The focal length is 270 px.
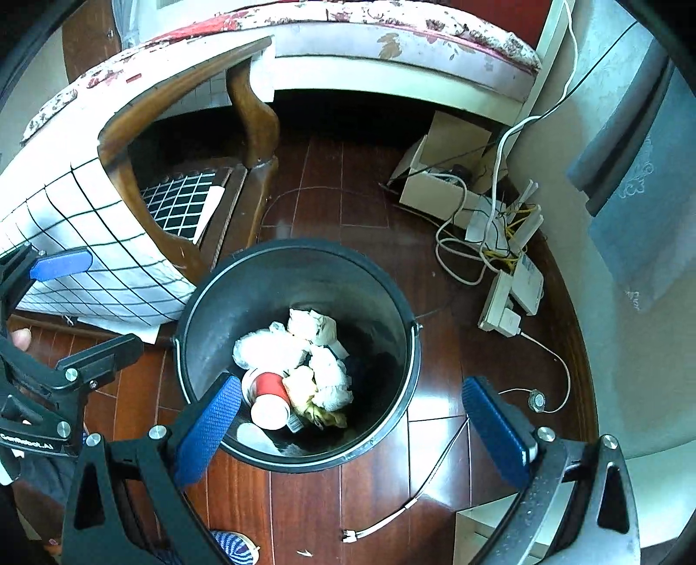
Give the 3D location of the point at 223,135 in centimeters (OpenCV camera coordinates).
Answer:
(-36.0, -46.5, 59.3)

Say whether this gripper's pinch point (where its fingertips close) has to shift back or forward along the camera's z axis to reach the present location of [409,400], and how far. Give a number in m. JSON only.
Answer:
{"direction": "forward", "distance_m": 0.093}

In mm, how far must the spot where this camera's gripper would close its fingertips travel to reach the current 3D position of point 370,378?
228

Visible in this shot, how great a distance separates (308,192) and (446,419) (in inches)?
25.34

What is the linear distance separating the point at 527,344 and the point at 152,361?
830 millimetres

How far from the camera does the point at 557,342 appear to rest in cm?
51.5

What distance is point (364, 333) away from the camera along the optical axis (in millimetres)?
365

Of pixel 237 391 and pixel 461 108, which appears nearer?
pixel 237 391

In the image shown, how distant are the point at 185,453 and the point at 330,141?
0.991 m

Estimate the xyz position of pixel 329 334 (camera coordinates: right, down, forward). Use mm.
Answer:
(-34, 54, 413)

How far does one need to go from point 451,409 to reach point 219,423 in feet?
1.529

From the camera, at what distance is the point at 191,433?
0.213 feet

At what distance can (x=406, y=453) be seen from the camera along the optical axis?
409 mm

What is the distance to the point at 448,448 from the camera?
16.27 inches

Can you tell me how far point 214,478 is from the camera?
34.8 cm

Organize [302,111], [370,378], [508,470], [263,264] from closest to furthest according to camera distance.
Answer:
[508,470], [263,264], [370,378], [302,111]

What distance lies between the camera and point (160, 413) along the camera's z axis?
388mm

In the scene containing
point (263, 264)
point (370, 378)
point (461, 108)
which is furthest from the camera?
point (461, 108)

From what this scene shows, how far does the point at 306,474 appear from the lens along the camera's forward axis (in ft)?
1.237

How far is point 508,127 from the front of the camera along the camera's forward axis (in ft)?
1.982

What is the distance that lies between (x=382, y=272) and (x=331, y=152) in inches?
27.44

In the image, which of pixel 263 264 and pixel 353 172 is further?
pixel 353 172

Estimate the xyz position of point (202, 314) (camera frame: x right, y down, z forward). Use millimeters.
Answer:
(-162, 17, 260)

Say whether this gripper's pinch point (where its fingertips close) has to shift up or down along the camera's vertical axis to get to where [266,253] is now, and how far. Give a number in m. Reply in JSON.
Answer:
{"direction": "up", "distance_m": 0.088}

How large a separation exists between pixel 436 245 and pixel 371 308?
39.0 cm

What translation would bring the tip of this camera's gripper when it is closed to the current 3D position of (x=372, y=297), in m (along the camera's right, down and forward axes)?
(0.024, -0.039, 0.175)
